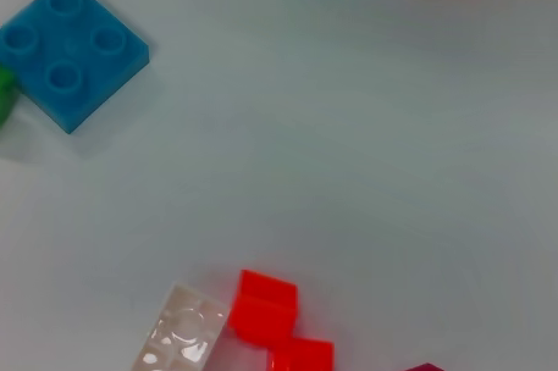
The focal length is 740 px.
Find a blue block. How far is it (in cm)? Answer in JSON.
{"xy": [71, 54], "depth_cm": 19.5}
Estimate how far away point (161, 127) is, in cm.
20.2
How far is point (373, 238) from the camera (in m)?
0.20
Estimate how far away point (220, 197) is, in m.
0.20
